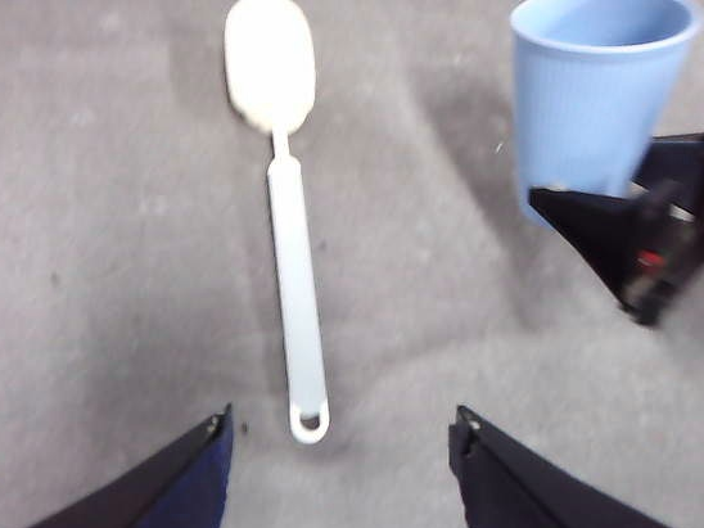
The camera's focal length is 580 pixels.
Query: Does a 1.5in opening suffice to grasp the brush handle across its width? Reply YES or NO.
Result: YES
Query: So how far away from us is the cup in this picture, in inches?
Result: 10.2in
Query: Distance of the brush handle from the lens, in inches?
Result: 12.4in
